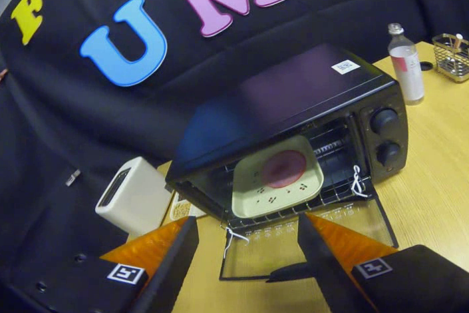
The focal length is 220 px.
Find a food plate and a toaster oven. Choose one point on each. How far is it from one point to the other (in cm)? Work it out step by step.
Food plate: at (277, 176), depth ≈ 33.0 cm
Toaster oven: at (304, 116), depth ≈ 23.5 cm
Difference in the image plane ≈ 10.0 cm
Depth difference = 33.0 − 23.5 = 9.5 cm
Distance = √(difference in the image plane² + depth difference²) = √(10.0² + 9.5²) = 13.8 cm
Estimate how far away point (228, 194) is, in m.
0.38
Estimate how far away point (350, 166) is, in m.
0.32
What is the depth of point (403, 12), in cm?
53.7
